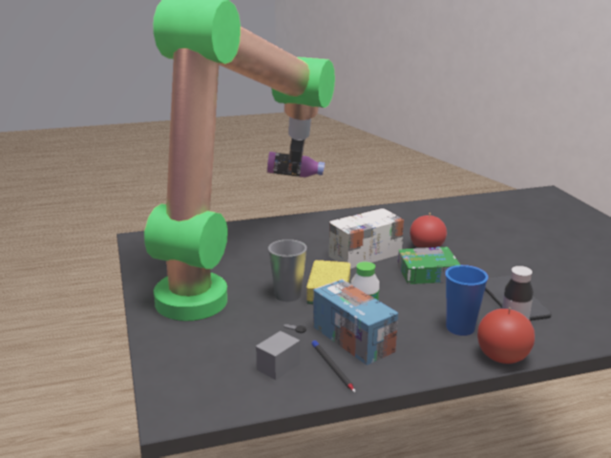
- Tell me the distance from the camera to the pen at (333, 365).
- Maybe 1.025 metres.
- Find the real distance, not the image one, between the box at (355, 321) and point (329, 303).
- They're about 0.063 metres apart.
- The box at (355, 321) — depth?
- 1.035 metres from the camera.
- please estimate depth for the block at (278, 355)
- Roughly 0.994 metres.
